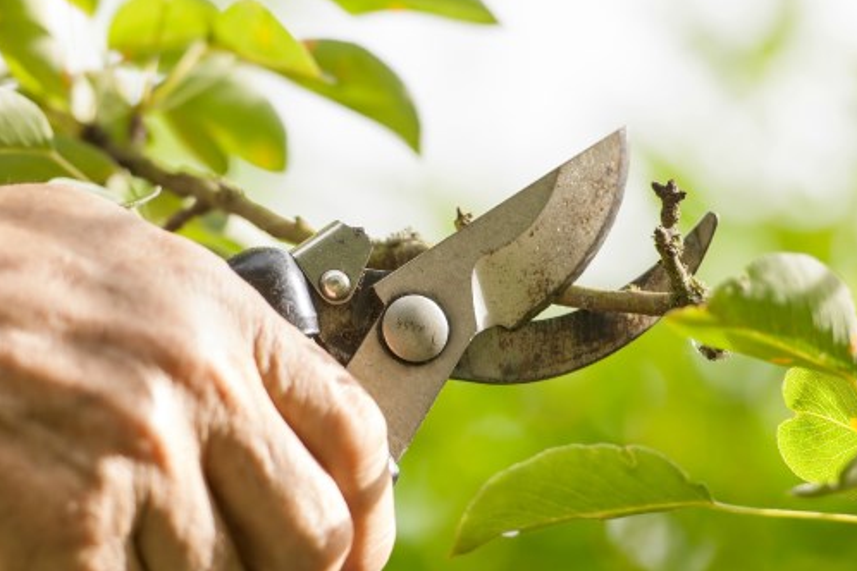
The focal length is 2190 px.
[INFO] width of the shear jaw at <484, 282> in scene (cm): 2.5
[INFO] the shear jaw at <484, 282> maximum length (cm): 7.9
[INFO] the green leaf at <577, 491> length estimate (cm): 4.8
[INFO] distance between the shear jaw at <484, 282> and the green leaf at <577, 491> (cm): 7.1
